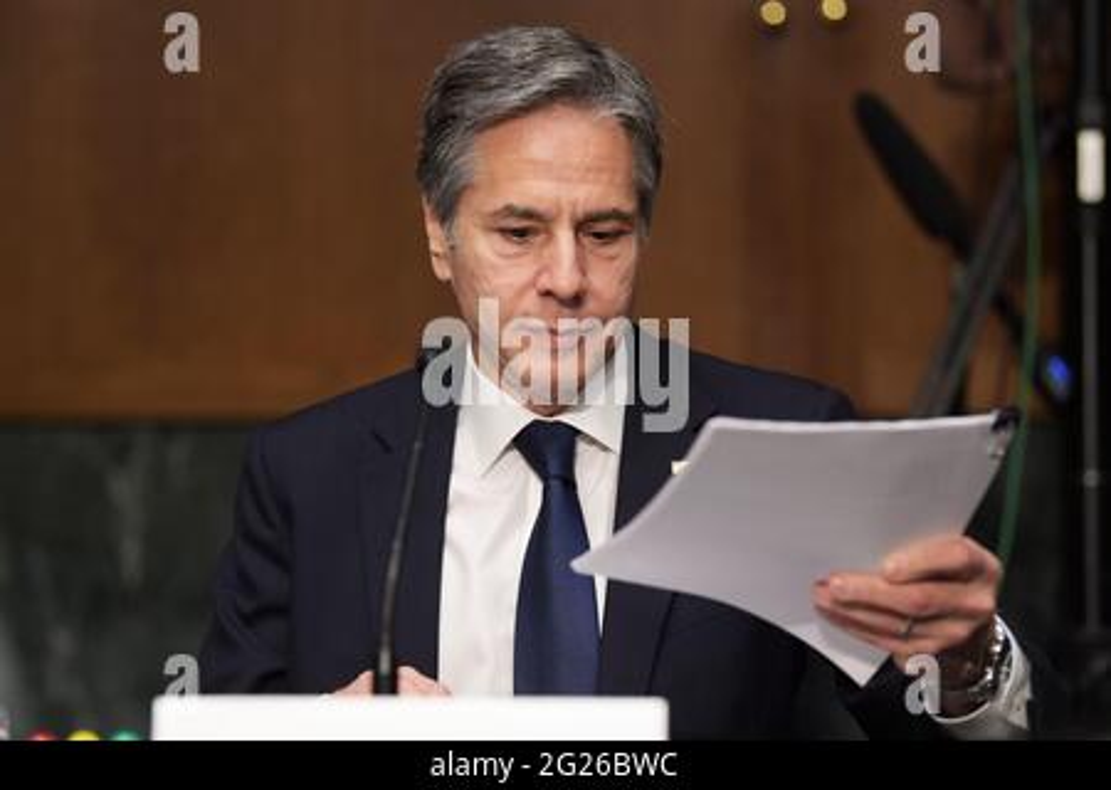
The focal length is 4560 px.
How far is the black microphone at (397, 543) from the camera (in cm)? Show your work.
Opposite edges: (428, 347), (382, 695)
Real size across the line of sight: about 27.8 cm
Size in pixels = sqrt((428 - 382)^2 + (695 - 347)^2) = 351 px
Depth = focal length * real size / size in pixels = 4560 * 27.8 / 351 = 361.2 cm
